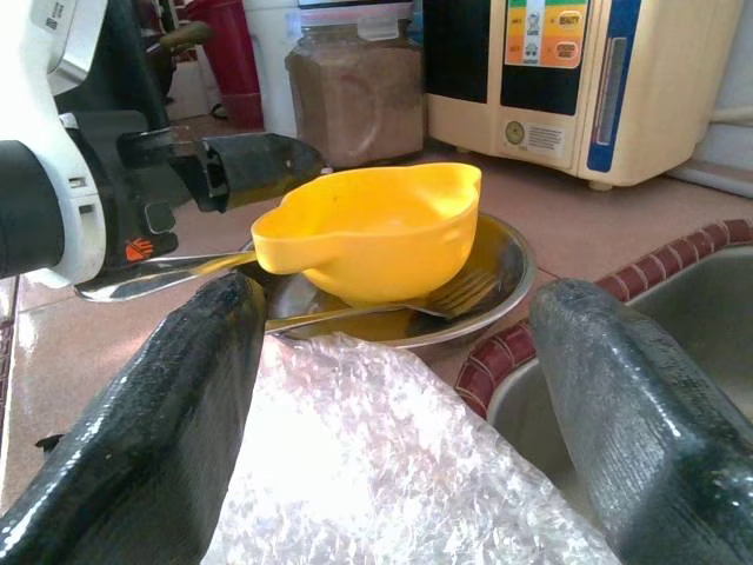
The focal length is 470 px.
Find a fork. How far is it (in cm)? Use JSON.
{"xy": [472, 285], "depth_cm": 25.8}
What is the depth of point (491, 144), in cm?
41.8
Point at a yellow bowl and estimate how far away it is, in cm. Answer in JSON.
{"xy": [382, 234], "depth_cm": 21.2}
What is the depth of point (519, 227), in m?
0.34
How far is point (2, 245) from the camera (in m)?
0.15
